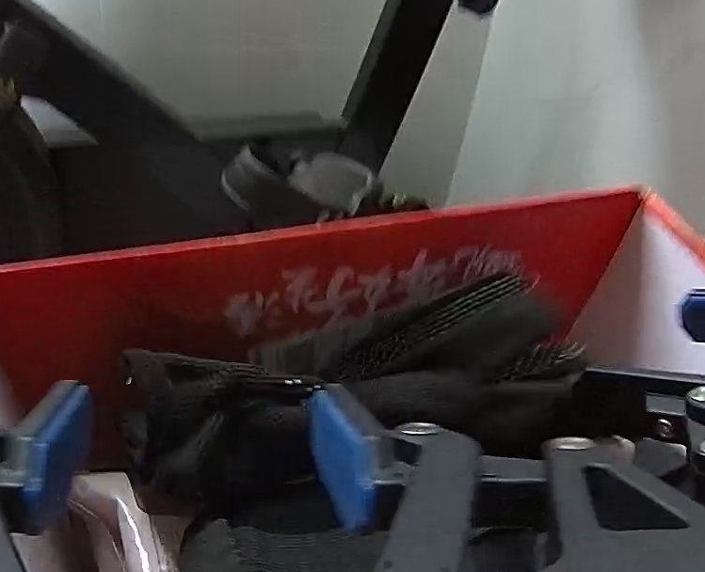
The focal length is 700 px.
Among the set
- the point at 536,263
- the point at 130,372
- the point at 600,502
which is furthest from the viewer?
the point at 536,263

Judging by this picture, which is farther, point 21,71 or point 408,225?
point 21,71

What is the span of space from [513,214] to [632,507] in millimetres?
204

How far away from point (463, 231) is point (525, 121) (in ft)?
2.420

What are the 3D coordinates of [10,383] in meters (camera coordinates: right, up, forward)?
(-0.119, -0.036, 0.229)

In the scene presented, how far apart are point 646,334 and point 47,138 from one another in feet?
2.047

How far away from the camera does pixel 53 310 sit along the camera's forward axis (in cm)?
22.0

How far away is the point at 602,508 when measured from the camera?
0.299 feet

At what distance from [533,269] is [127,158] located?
0.559 meters

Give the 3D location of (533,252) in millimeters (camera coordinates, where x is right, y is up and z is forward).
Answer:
(79, 13, 300)

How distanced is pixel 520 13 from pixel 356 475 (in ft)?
3.091

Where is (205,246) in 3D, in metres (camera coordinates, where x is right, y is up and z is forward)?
(-0.048, 0.013, 0.229)

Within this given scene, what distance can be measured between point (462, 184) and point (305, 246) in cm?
92.5

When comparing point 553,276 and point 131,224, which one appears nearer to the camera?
point 553,276

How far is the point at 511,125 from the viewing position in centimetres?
99.2

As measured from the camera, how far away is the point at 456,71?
102.5cm

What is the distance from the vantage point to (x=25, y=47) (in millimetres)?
592

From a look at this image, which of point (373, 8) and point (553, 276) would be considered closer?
point (553, 276)

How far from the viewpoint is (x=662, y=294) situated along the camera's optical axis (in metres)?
0.302

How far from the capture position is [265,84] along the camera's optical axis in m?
0.995

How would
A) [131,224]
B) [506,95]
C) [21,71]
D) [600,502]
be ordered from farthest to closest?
[506,95] > [131,224] > [21,71] > [600,502]

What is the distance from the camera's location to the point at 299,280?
253 millimetres

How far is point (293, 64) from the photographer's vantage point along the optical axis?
985 mm
